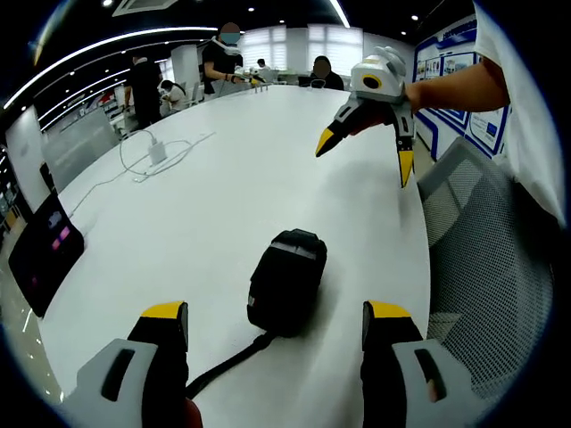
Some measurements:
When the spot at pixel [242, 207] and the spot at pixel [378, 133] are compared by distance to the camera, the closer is the spot at pixel [242, 207].
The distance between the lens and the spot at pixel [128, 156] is 50.1 centimetres.
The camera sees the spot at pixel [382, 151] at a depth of 43.8 centimetres.
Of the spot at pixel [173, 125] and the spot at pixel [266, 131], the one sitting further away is the spot at pixel [173, 125].
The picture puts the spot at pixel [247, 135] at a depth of 49.9 centimetres.
